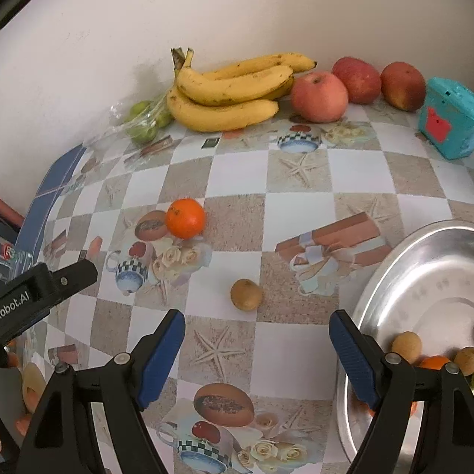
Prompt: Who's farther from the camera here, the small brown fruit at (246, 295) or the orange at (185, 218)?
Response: The orange

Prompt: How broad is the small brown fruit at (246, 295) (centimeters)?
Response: 2.6 cm

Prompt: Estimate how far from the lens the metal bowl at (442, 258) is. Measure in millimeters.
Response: 153 mm

